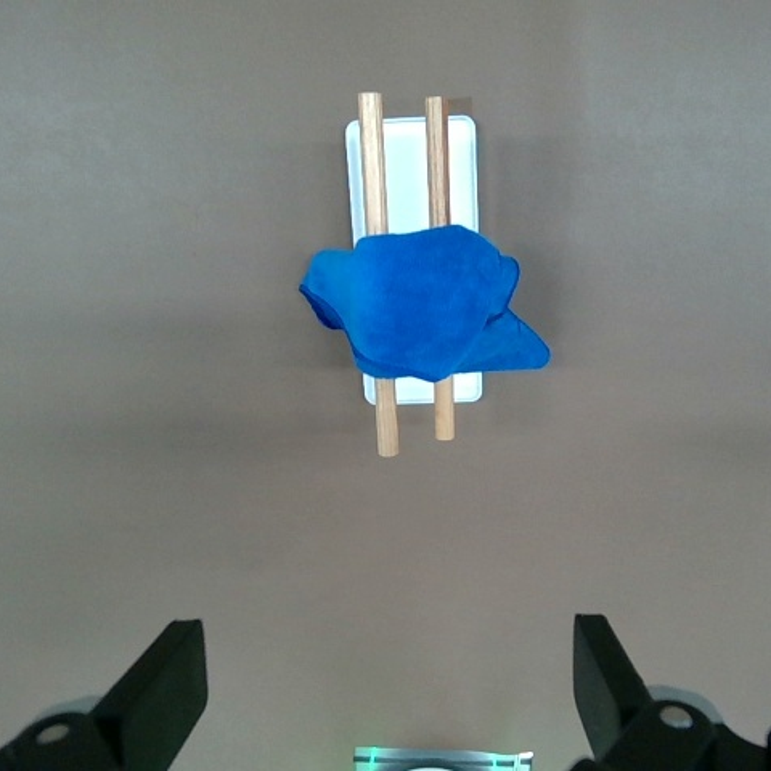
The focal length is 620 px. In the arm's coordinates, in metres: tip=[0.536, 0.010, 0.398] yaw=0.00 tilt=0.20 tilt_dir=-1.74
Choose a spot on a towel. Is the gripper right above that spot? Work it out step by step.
Towel: at (418, 301)
Where the gripper would land: (429, 375)
Error right in the picture ≈ -0.006 m
Error up in the picture ≈ 0.049 m
Picture right, in the arm's axes = (cos(yaw), sin(yaw)) = (cos(0.00), sin(0.00)) = (1.000, 0.000)
Picture up, in the arm's axes = (-sin(yaw), cos(yaw)) = (0.000, 1.000)
Move = error right × picture right + error up × picture up = -0.006 × (1.000, 0.000) + 0.049 × (0.000, 1.000) = (-0.006, 0.049) m
New position = tip + move = (0.536, 0.010) + (-0.006, 0.049) = (0.530, 0.059) m
Length of the move = √((-0.006)² + 0.049²) = 0.049 m
Lined up (within 0.02 m)? 0.049 ≥ 0.02, so no
